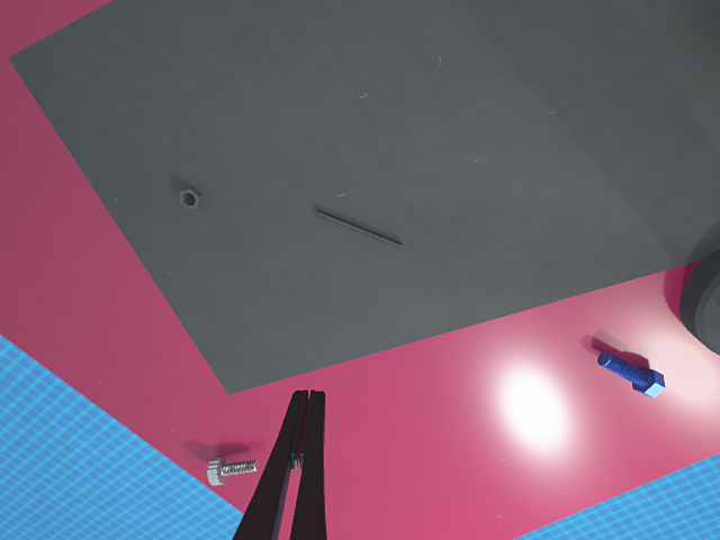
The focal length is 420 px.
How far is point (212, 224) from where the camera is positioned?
0.298m

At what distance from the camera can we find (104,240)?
0.309m

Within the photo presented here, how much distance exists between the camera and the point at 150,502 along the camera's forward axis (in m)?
1.381

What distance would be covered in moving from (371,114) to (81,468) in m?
1.566

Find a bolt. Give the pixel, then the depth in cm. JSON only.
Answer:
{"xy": [638, 376], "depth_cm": 31.4}

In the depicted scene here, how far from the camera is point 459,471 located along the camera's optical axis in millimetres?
387

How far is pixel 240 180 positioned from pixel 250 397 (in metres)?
0.189

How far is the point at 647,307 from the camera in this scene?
11.99 inches

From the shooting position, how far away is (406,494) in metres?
0.404

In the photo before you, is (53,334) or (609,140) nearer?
(609,140)

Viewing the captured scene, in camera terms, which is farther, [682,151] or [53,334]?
[53,334]

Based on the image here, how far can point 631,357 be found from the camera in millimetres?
323

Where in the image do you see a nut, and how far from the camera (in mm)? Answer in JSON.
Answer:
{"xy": [187, 201], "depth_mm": 289}

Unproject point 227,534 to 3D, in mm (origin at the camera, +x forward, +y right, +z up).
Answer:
(1428, -447, -896)

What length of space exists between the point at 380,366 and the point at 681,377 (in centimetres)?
23.3

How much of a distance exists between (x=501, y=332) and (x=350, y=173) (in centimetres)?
16.5

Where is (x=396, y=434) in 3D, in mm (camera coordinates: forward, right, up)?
(372, 32, -145)

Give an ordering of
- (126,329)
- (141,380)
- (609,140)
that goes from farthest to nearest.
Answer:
(141,380) → (126,329) → (609,140)

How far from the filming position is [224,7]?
24.1 cm
